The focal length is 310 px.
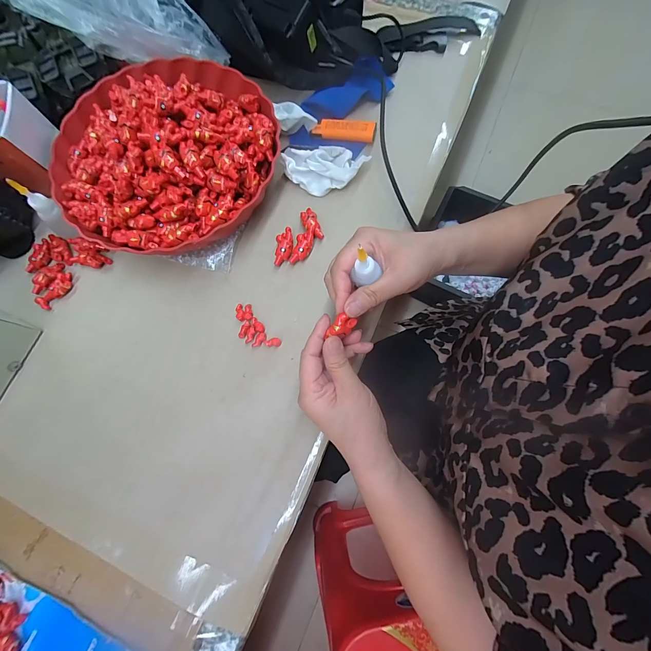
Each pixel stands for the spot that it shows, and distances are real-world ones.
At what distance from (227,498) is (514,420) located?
9.96 inches

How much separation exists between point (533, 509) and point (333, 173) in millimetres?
351

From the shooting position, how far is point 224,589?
0.277m

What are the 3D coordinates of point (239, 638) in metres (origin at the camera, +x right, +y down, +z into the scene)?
(-0.074, 0.268, 0.266)

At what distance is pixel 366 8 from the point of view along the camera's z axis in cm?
47.0

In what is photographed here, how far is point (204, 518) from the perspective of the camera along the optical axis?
0.938 ft

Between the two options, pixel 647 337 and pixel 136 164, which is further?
pixel 136 164

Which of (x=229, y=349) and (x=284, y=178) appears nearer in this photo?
(x=229, y=349)

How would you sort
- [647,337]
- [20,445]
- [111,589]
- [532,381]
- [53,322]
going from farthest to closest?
[53,322], [20,445], [111,589], [532,381], [647,337]

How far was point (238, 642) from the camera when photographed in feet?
0.869

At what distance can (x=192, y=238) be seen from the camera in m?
0.315

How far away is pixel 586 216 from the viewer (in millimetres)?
235

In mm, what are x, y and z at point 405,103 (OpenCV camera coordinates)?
(110, -303, 425)

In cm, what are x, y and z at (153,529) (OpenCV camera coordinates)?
(-15.6, 18.4, 28.1)

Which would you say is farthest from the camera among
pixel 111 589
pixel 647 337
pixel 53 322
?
pixel 53 322

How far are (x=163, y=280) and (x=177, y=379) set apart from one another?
0.117 m

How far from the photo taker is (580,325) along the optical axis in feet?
0.641

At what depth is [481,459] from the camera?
0.712 feet

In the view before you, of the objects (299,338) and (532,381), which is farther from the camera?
(299,338)

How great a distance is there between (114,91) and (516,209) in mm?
465

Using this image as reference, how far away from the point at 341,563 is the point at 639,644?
640mm

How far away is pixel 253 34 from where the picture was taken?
1.143 feet

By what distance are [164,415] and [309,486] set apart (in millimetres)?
159
